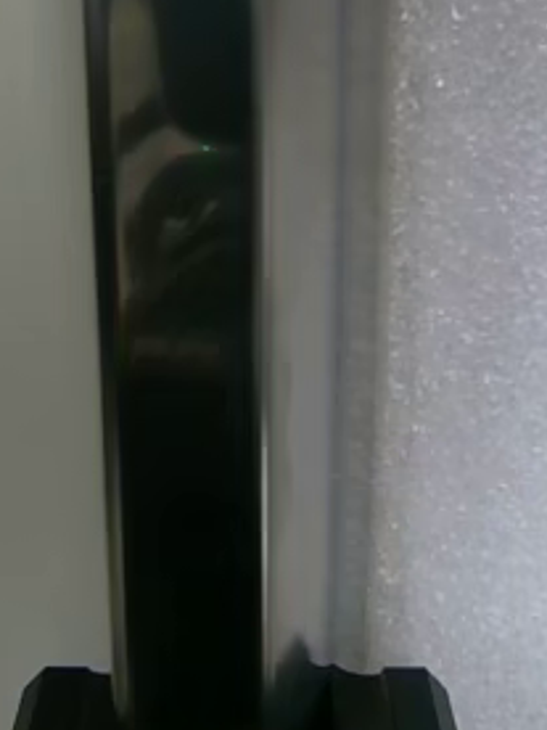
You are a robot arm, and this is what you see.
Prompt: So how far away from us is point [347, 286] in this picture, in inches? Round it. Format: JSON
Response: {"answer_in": 4}

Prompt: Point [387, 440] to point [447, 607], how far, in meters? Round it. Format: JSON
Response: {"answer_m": 0.02}

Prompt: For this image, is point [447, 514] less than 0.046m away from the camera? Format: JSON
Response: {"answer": false}

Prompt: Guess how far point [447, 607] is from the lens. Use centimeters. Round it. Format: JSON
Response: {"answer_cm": 11}

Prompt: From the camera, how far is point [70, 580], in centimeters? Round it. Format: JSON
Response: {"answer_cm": 12}

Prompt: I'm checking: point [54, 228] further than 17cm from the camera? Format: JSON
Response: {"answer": false}

